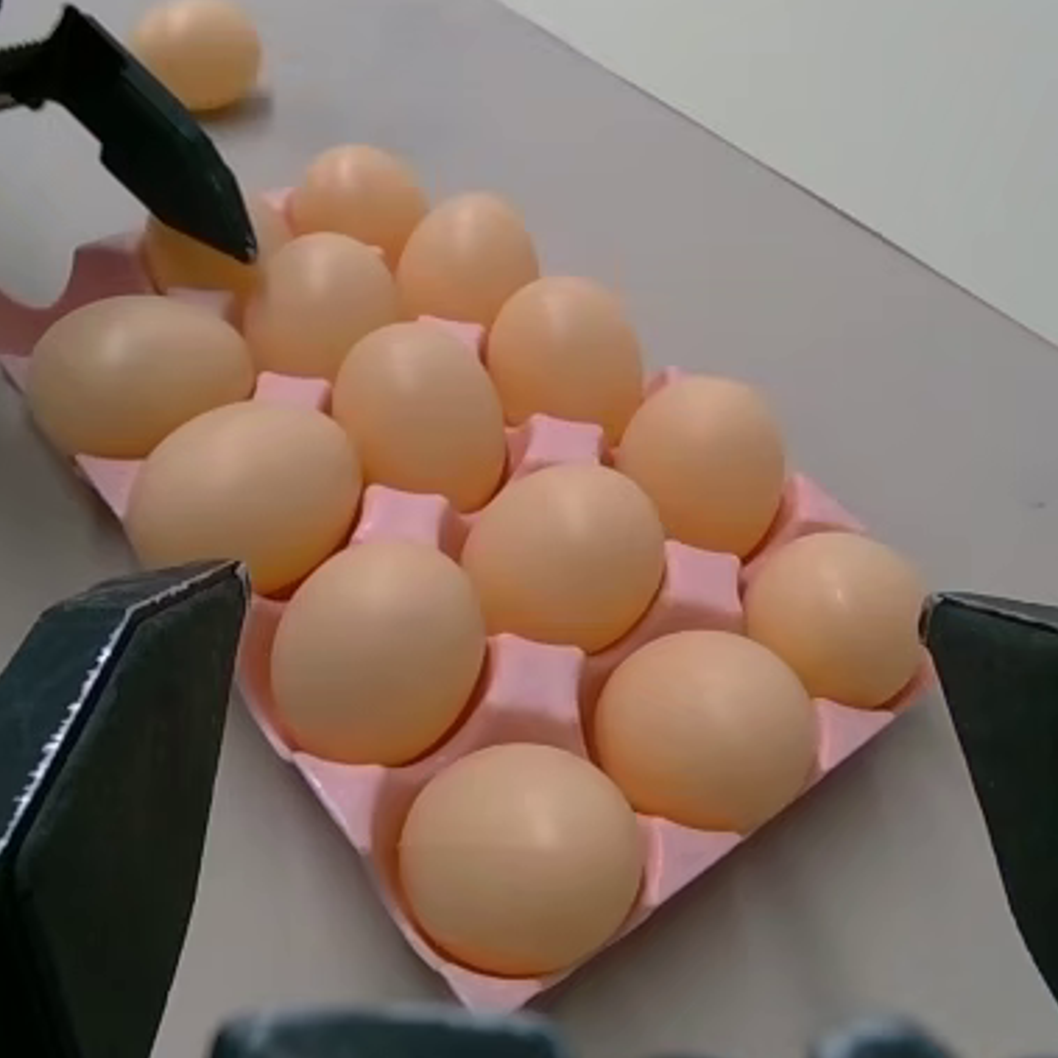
Question: Do you know how wide the egg at pixel 520,838 is, in millimeters? No need to be exact. Answer in JSON.
Answer: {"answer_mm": 39}

